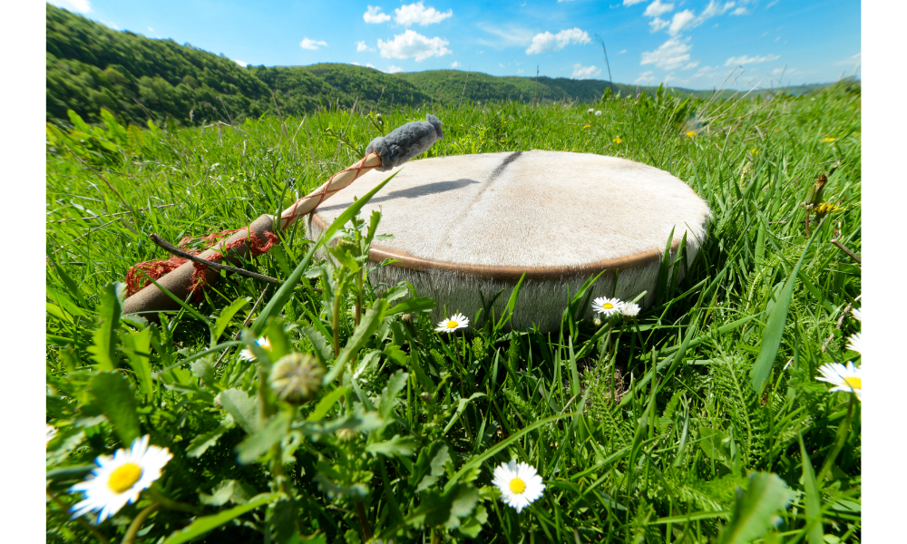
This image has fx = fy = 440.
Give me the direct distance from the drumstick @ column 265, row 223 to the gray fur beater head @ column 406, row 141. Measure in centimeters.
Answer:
About 15.8 centimeters.
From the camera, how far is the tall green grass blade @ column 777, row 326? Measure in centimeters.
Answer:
About 24.8 centimeters.
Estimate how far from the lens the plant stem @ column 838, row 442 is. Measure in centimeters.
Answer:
About 20.5 centimeters.
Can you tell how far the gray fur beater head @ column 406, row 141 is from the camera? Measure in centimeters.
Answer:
About 44.4 centimeters.
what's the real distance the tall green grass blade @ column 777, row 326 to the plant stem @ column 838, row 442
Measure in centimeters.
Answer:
About 6.5 centimeters.
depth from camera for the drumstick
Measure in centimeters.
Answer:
About 42.3 centimeters.
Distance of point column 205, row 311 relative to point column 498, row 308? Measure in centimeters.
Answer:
About 26.3 centimeters.
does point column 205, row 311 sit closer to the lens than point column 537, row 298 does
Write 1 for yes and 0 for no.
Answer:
0
